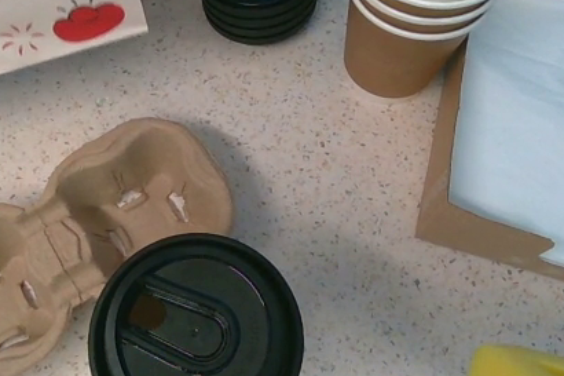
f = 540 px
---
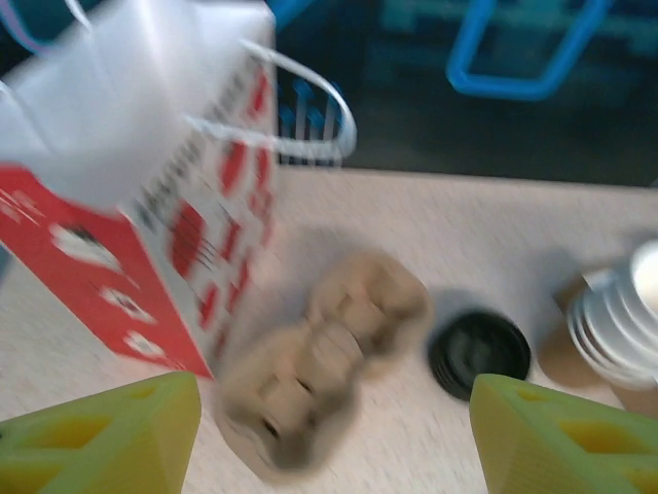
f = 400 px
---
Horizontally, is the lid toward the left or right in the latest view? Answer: right
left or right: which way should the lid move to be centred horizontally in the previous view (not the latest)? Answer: right
